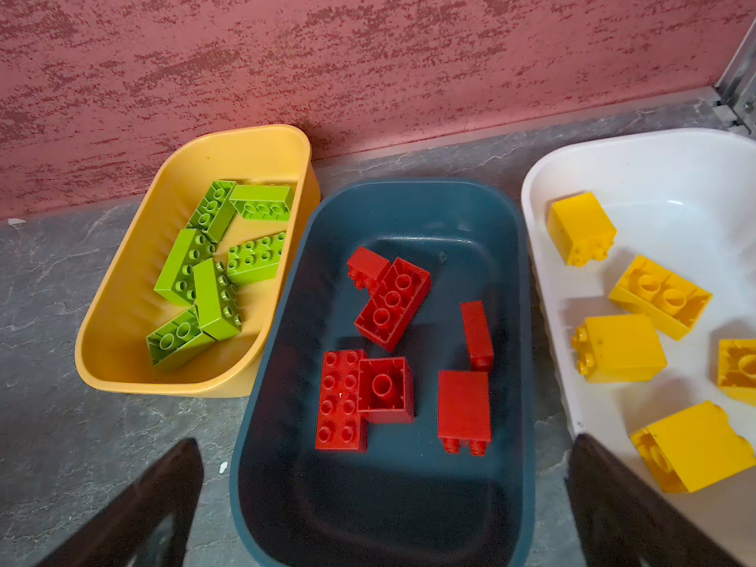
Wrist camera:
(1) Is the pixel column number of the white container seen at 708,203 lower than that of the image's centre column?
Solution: no
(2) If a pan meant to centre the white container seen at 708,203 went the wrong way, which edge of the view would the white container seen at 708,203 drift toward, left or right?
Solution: right
